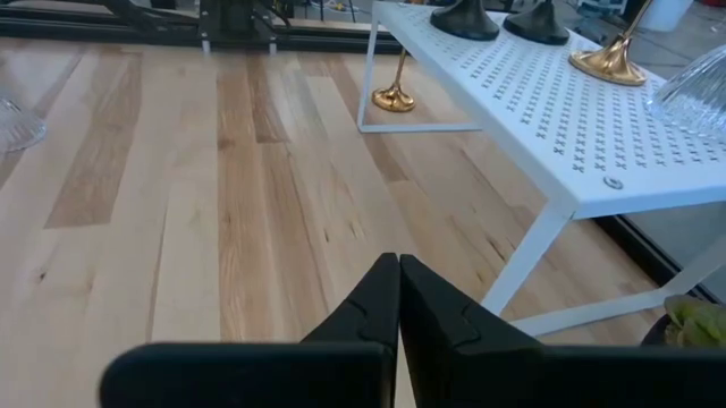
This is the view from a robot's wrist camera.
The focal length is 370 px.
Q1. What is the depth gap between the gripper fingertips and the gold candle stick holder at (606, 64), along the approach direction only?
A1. 0.240 m

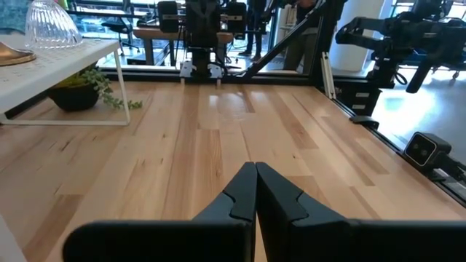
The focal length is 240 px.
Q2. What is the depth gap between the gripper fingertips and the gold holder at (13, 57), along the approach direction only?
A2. 0.156 m

